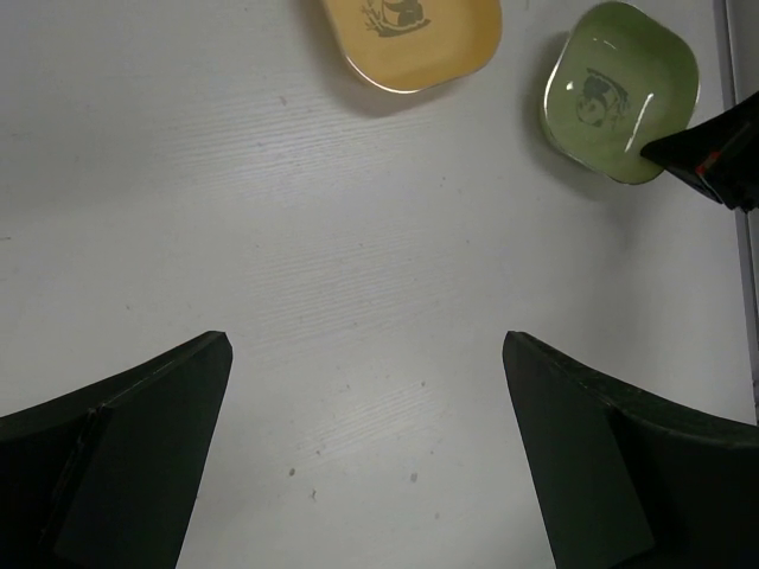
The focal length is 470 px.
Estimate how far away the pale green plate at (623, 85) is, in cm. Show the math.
Actual size ~ 14.8 cm
Edges: (582, 162), (660, 25)
Size in the image = sqrt((660 - 582)**2 + (162 - 25)**2) = 158 px
Distance = focal length * actual size / size in the image = 470 * 14.8 / 158 = 44.0 cm
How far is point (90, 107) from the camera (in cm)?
29.8
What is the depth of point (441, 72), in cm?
36.6
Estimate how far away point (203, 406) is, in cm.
12.9
